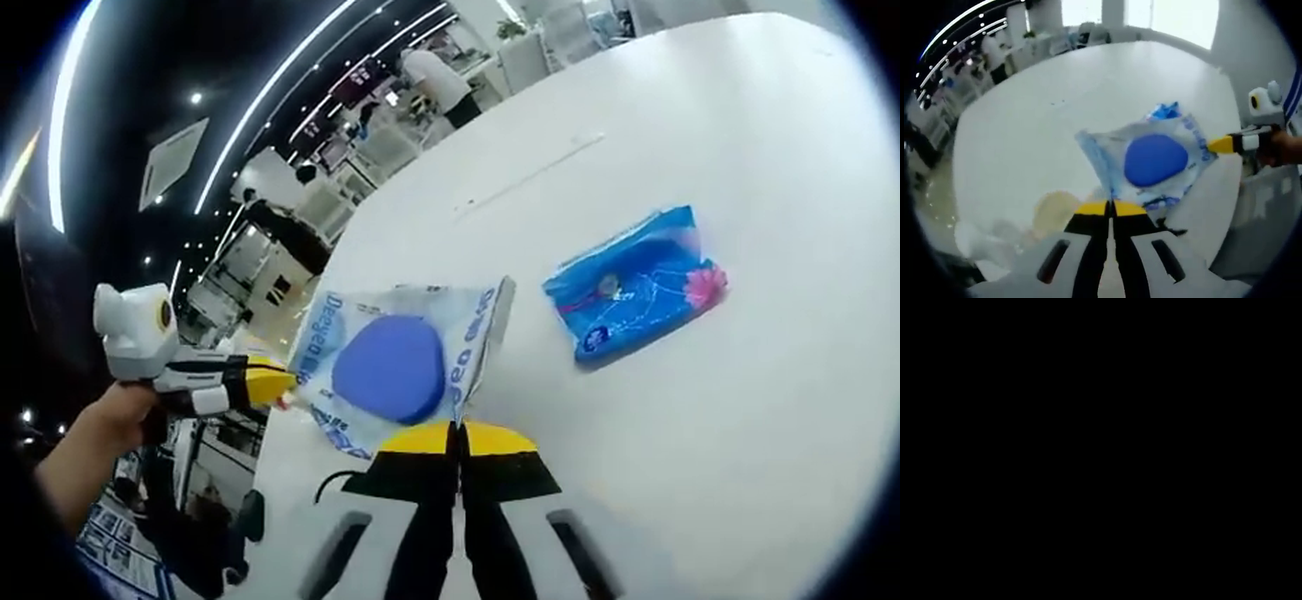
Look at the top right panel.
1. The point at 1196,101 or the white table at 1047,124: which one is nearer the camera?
white table at 1047,124
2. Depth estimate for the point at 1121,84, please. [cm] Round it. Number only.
46
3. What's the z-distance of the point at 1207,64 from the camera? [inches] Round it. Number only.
41
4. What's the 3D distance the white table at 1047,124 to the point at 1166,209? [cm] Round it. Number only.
35
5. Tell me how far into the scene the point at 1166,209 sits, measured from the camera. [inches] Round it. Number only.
8
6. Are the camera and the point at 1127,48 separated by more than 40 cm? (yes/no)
Yes.
